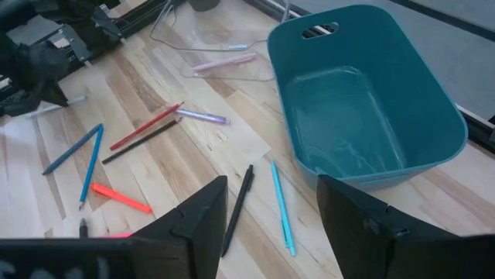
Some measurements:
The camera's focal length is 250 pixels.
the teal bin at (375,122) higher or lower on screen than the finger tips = higher
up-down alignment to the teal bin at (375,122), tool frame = down 6 centimeters
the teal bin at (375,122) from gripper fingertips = 36 centimeters
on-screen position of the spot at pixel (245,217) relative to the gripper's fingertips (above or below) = below
